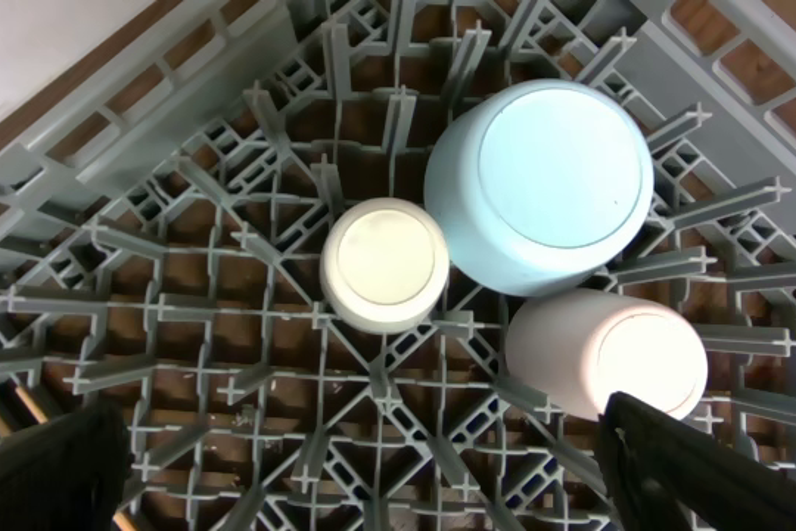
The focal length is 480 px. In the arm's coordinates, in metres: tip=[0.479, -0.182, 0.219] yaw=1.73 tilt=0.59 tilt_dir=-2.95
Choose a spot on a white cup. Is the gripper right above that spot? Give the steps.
White cup: pixel (599, 344)
Where the gripper would land: (362, 372)
Offset right in the picture: about 0.110 m
Offset up in the picture: about 0.019 m
Picture right, in the arm's axes = (cos(yaw), sin(yaw)) = (cos(1.73), sin(1.73)) = (-0.159, 0.987)
Picture up, in the arm's axes = (-sin(yaw), cos(yaw)) = (-0.987, -0.159)
Move = offset right * picture right + offset up * picture up = 0.110 * (-0.159, 0.987) + 0.019 * (-0.987, -0.159) = (-0.036, 0.106) m
Target = tip + move = (0.479, -0.182) + (-0.036, 0.106) = (0.443, -0.076) m
Length of the move = sqrt((-0.036)^2 + 0.106^2) = 0.112 m
Lined up (within 0.02 m)? 0.112 >= 0.02, so no
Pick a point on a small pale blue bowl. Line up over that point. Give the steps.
Small pale blue bowl: pixel (540, 164)
Where the gripper would land: (362, 372)
Offset right in the picture: about 0.087 m
Offset up in the picture: about 0.105 m
Picture right, in the arm's axes = (cos(yaw), sin(yaw)) = (cos(1.73), sin(1.73)) = (-0.159, 0.987)
Picture up, in the arm's axes = (-sin(yaw), cos(yaw)) = (-0.987, -0.159)
Move = offset right * picture right + offset up * picture up = 0.087 * (-0.159, 0.987) + 0.105 * (-0.987, -0.159) = (-0.117, 0.069) m
Target = tip + move = (0.479, -0.182) + (-0.117, 0.069) = (0.362, -0.113) m
Length of the move = sqrt((-0.117)^2 + 0.069^2) = 0.136 m
Already lined up (within 0.02 m)? 0.136 >= 0.02, so no
